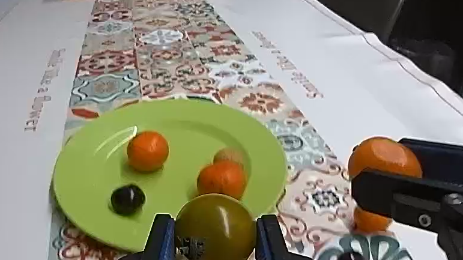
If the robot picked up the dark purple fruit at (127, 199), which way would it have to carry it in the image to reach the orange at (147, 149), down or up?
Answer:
up
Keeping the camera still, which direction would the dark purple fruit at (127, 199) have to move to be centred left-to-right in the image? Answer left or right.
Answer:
right
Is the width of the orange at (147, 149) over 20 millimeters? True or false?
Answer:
True.
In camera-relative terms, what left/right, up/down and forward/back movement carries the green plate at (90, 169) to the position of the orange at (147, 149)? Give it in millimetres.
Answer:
right 57 / up 19 / back 5
